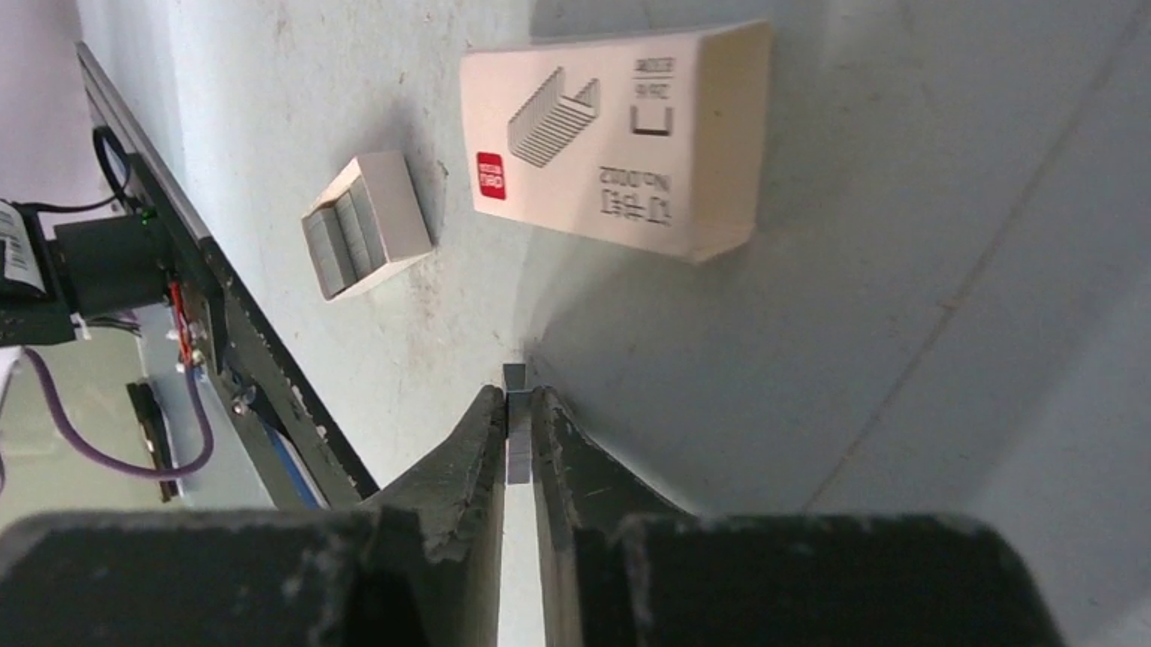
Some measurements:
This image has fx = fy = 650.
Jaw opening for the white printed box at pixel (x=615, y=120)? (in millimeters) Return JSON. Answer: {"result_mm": 29}
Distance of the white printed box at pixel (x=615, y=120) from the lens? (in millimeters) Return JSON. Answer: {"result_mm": 92}
